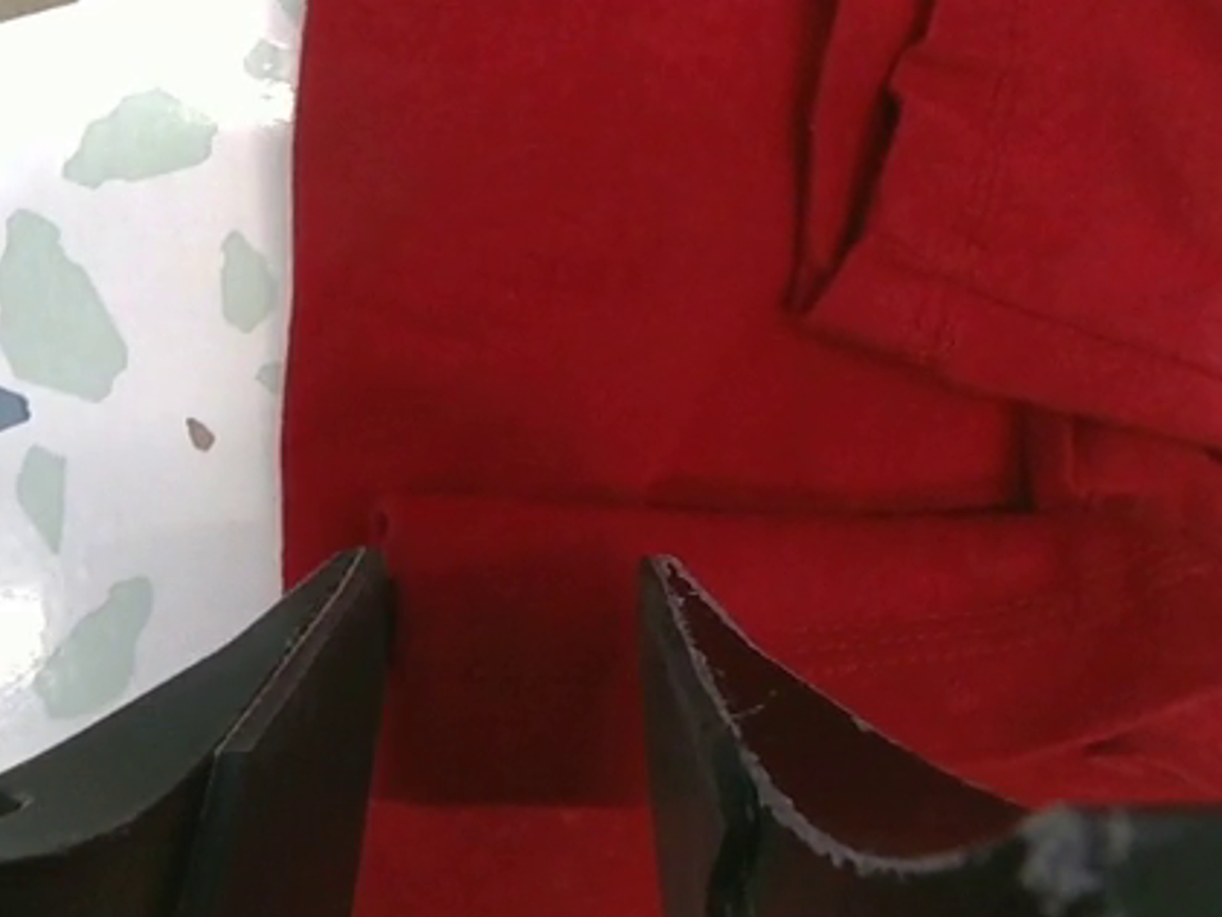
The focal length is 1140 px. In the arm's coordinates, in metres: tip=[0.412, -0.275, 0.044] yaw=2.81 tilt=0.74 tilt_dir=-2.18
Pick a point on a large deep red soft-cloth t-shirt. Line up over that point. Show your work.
Large deep red soft-cloth t-shirt: at (889, 146)
Spot straight below the gripper: (494, 558)
Gap right in the picture ≈ 0.060 m
Gap up in the picture ≈ 0.058 m
Picture right, in the arm's axes = (cos(yaw), sin(yaw)) = (cos(2.81), sin(2.81)) = (-0.946, 0.326)
Picture up, in the arm's axes = (-sin(yaw), cos(yaw)) = (-0.326, -0.946)
Move = gap right * picture right + gap up * picture up = 0.060 * (-0.946, 0.326) + 0.058 * (-0.326, -0.946) = (-0.076, -0.035) m
New position = tip + move = (0.412, -0.275) + (-0.076, -0.035) = (0.336, -0.310) m
Length of the move = sqrt((-0.076)^2 + (-0.035)^2) = 0.084 m
Lined up to begin with (within 0.02 m)? 0.084 >= 0.02, so no
